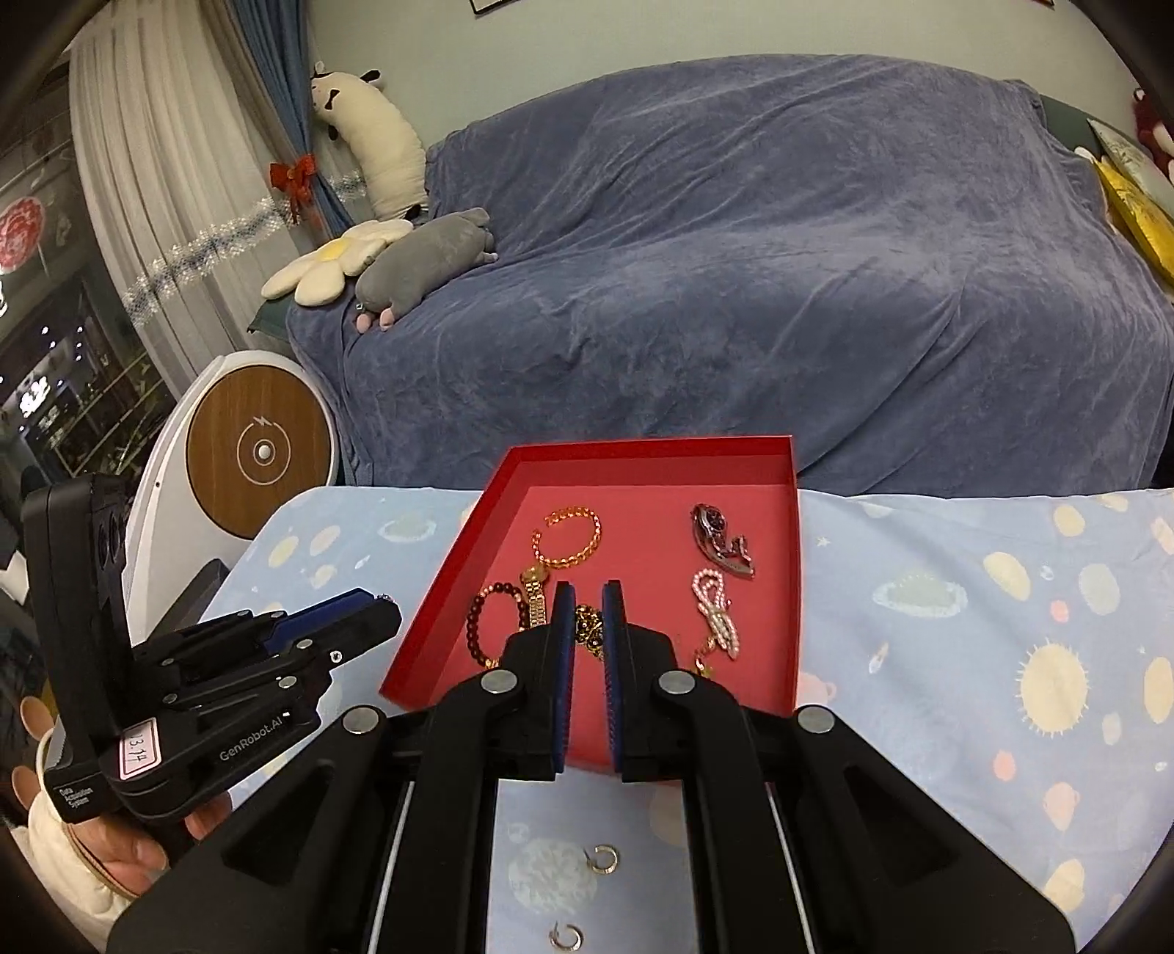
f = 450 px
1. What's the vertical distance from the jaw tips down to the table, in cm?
Approximately 15.7 cm
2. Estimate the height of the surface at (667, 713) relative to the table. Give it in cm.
Approximately 18.6 cm
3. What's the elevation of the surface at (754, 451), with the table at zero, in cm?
Approximately 2.9 cm
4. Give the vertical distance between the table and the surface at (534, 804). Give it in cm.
Approximately 0.0 cm
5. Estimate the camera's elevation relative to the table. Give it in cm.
Approximately 26.7 cm
